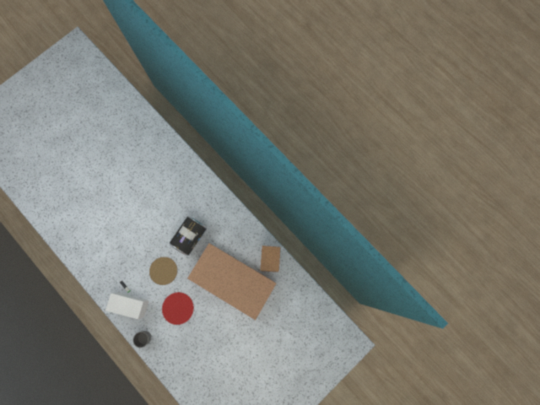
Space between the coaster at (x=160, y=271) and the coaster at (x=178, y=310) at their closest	3 cm
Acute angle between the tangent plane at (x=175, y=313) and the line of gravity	90°
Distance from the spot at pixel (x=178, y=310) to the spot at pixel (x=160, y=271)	14 cm
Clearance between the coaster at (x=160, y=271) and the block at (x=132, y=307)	6 cm
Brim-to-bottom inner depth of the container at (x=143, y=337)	4 cm
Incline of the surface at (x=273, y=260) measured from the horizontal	0°
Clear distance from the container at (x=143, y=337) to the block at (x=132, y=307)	4 cm
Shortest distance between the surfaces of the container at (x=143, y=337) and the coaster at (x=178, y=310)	6 cm
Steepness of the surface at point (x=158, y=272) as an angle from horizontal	0°
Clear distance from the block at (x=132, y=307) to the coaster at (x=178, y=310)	5 cm
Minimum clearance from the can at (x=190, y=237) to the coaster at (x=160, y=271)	4 cm
